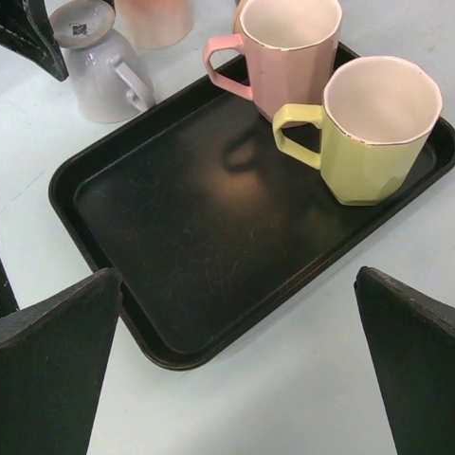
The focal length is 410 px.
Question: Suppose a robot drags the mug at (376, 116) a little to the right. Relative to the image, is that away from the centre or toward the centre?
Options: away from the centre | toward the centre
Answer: away from the centre

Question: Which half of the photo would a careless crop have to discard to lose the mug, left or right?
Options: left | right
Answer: right

